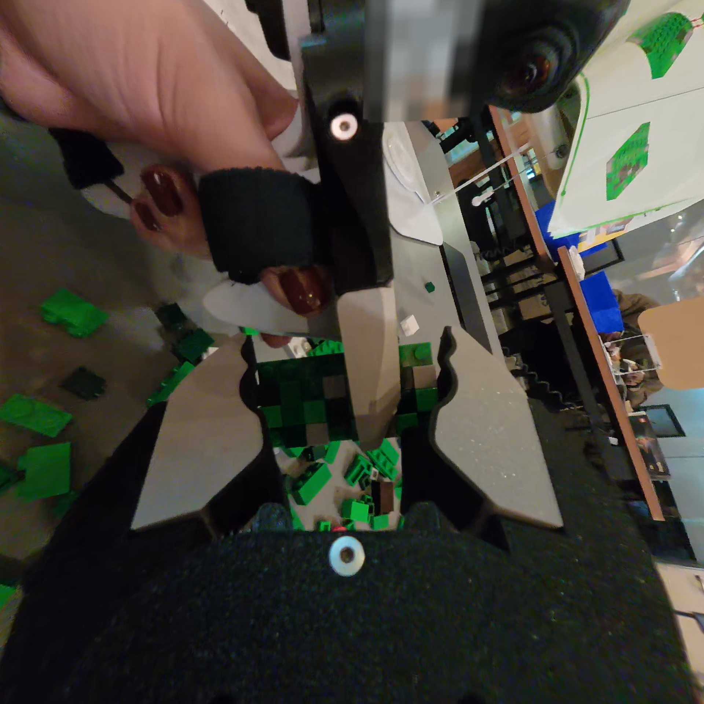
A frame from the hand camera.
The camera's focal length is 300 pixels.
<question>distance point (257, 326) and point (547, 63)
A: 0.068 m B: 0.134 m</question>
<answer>B</answer>
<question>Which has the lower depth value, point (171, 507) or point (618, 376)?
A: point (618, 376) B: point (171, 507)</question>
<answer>B</answer>
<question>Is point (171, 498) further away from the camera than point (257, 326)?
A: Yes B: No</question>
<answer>B</answer>
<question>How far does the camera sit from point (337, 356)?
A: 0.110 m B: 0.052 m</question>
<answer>A</answer>
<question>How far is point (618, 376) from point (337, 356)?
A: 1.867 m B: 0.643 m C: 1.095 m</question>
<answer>A</answer>
